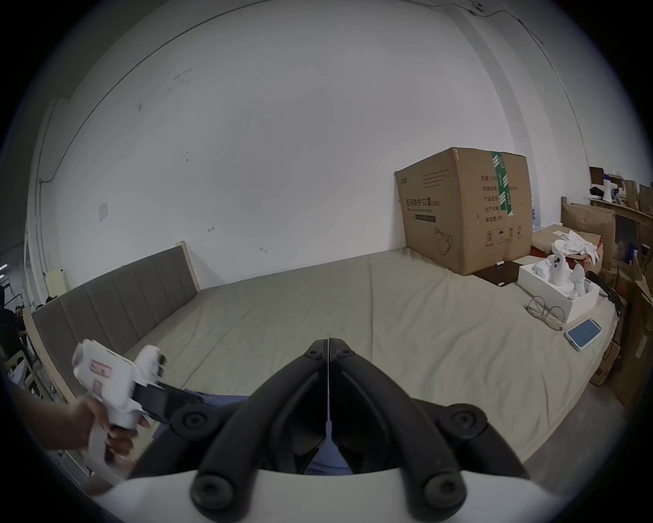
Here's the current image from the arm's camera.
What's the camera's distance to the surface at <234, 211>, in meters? Roughly 1.13 m
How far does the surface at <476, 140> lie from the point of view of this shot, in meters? Roughly 1.02 m
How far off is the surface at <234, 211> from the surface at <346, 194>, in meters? Roughly 0.72 m
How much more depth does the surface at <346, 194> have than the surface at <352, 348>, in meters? Roughly 0.71 m
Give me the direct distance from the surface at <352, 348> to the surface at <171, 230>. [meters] Roughly 1.47 m
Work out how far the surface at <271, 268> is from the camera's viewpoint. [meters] Roughly 1.24 m
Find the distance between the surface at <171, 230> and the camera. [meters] Roughly 1.13 m
